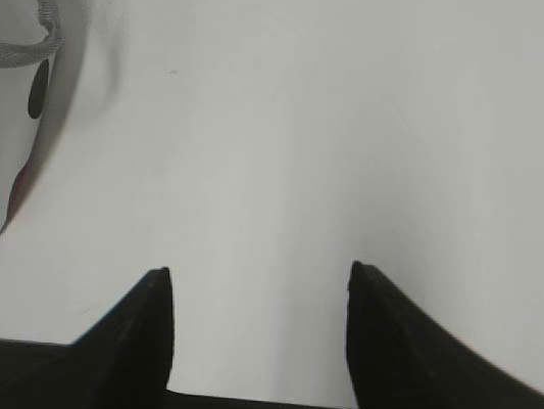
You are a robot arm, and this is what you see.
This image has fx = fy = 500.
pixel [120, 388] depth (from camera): 8.1 centimetres
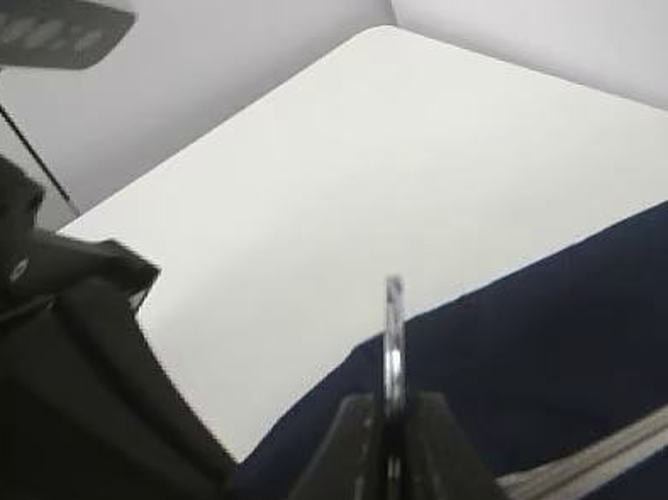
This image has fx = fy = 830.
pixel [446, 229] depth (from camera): 59.8 centimetres
